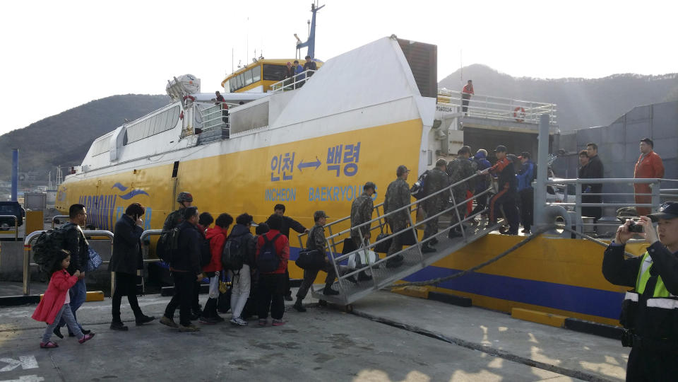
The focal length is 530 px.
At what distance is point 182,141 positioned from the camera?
664 inches

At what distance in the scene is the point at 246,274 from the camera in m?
6.72

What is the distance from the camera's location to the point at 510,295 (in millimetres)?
7656

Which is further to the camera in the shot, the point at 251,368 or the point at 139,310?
the point at 139,310

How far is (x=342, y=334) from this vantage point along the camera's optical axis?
6262 mm

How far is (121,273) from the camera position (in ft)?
20.7

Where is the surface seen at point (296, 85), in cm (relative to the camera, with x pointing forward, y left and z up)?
(1470, 119, 293)

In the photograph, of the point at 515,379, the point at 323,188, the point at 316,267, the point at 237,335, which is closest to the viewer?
the point at 515,379

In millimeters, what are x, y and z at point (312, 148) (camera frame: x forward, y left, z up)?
(10820, 544, 863)

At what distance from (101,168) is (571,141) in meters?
20.3

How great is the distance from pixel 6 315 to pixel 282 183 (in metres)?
5.85

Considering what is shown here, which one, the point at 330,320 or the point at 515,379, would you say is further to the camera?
the point at 330,320

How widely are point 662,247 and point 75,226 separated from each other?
5.48 m

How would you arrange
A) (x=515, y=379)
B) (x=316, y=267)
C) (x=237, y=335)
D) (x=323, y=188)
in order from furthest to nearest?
(x=323, y=188) → (x=316, y=267) → (x=237, y=335) → (x=515, y=379)

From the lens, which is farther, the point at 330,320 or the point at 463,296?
the point at 463,296

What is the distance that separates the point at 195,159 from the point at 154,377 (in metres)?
11.4

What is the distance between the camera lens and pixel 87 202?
24562mm

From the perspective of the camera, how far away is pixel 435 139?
906 cm

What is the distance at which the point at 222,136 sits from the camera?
14367mm

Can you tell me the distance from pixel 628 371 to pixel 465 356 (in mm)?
2362

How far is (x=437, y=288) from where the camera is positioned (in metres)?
8.77

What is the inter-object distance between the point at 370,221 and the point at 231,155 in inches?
282

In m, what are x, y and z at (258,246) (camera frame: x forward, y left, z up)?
(6.71, 1.02, -0.71)
